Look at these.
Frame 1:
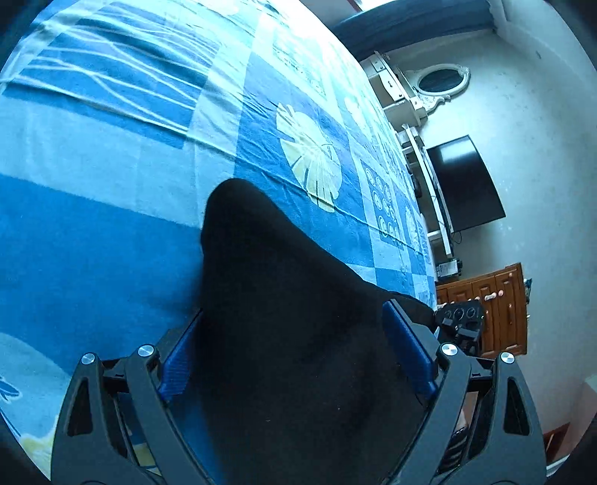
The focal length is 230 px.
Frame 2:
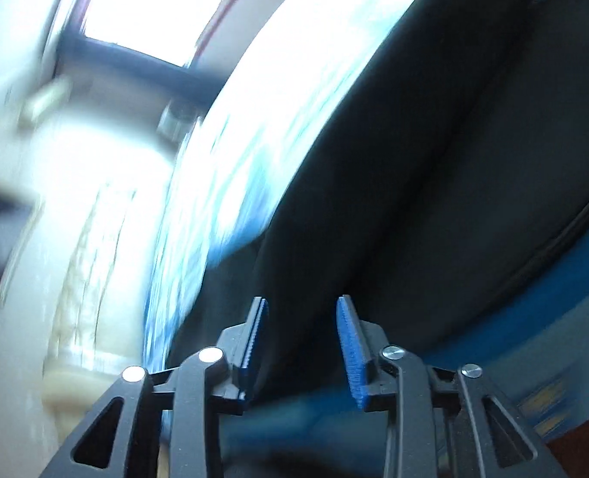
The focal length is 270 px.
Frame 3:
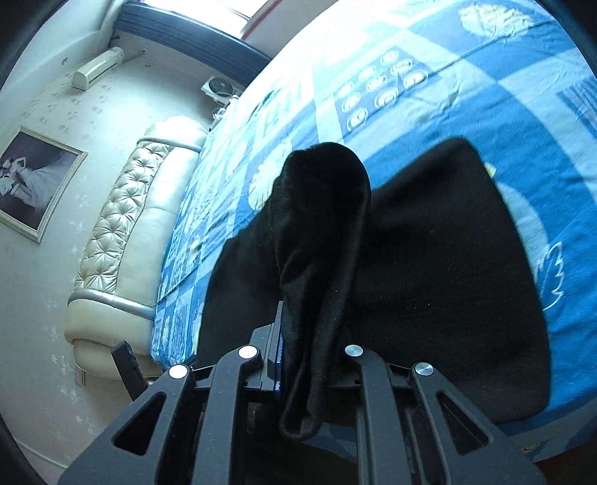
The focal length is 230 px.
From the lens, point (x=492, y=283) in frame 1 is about one thousand one hundred six millimetres away.
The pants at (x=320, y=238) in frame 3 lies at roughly one hundred seven millimetres from the camera.
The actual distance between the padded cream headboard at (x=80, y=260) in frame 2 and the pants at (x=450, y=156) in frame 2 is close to one thousand seven hundred thirty-nine millimetres.
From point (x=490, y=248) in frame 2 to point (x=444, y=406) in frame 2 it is ninety millimetres.
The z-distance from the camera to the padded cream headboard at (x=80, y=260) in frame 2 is one thousand one hundred eighty-five millimetres.
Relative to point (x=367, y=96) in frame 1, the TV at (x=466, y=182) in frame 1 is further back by seven hundred fifteen millimetres.
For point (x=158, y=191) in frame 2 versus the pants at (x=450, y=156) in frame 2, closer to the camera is the pants at (x=450, y=156) in frame 2.
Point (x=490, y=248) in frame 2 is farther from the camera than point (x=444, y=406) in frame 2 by fifty-two millimetres.
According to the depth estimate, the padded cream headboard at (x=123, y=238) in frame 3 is one thousand fifty-three millimetres from the camera.
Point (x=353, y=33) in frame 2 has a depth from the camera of three hundred two millimetres.
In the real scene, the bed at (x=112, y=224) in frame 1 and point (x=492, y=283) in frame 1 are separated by one thousand seven hundred fifty millimetres, point to point.
